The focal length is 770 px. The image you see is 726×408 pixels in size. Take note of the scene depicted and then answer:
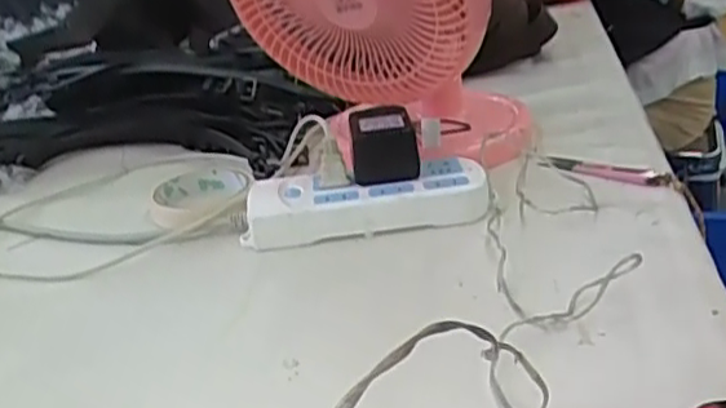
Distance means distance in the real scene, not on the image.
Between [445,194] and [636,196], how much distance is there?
143 millimetres

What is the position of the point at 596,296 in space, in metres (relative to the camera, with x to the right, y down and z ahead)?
(0.136, 0.054, 0.450)

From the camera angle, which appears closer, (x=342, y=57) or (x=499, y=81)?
(x=342, y=57)

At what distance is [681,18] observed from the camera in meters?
1.136

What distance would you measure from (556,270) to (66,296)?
337 mm

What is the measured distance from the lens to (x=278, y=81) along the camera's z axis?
834 mm

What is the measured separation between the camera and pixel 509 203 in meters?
0.592

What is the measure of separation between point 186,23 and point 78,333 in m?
0.792

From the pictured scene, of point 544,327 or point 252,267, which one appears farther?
point 252,267

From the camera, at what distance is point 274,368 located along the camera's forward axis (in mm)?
449

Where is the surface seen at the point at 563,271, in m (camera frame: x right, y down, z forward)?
(0.131, 0.044, 0.504)

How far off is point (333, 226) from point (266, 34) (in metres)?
0.207

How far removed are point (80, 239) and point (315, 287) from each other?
0.224 m

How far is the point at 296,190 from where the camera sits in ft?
1.999

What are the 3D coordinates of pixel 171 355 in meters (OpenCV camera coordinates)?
(-0.115, 0.091, 0.462)

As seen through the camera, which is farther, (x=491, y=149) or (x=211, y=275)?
(x=491, y=149)

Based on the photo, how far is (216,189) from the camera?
27.54 inches

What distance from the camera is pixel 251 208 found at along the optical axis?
596mm

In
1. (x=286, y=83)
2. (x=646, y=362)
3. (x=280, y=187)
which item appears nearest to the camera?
(x=646, y=362)

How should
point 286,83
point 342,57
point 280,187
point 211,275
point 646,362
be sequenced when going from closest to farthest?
1. point 646,362
2. point 211,275
3. point 280,187
4. point 342,57
5. point 286,83

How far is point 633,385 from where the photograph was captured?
0.391m

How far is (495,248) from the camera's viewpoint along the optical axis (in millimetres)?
538

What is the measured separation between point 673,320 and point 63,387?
347 millimetres
